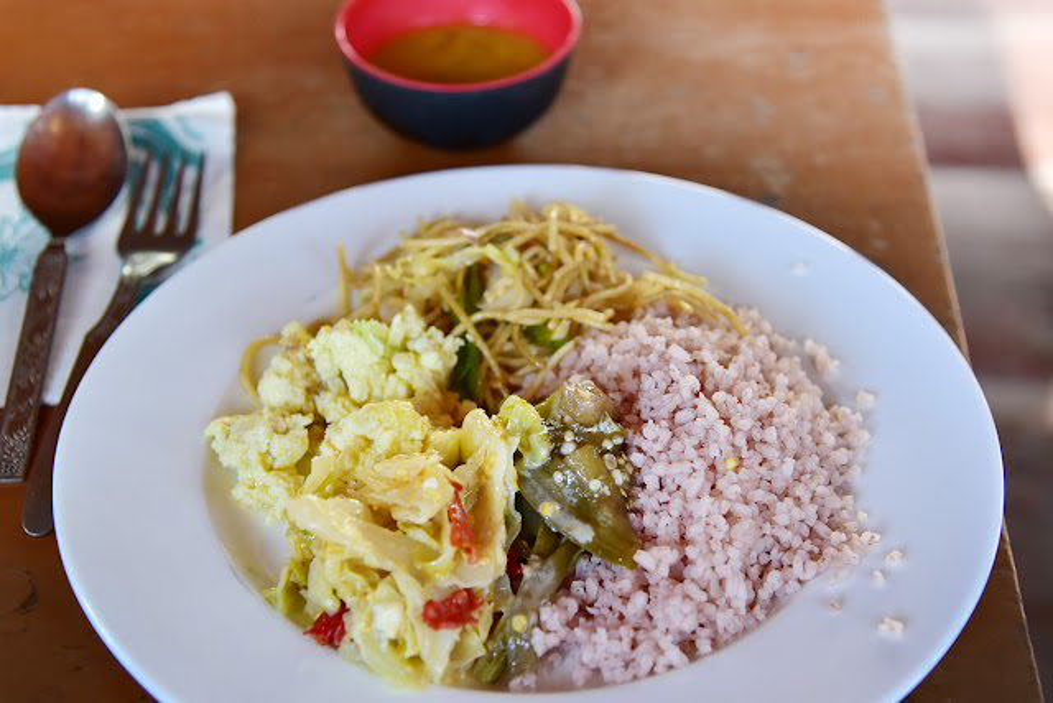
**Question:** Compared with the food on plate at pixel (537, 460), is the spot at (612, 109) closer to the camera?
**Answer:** Nope.

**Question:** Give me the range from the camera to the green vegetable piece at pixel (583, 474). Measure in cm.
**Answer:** 39.7 cm from the camera.

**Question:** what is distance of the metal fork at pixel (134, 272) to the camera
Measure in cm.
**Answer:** I'd estimate 48.7 cm.

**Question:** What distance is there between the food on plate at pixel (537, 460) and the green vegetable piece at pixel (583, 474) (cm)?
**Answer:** 1.4 cm

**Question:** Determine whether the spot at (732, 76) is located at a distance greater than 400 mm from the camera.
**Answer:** Yep.

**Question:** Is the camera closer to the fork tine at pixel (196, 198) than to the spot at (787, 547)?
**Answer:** Nope.

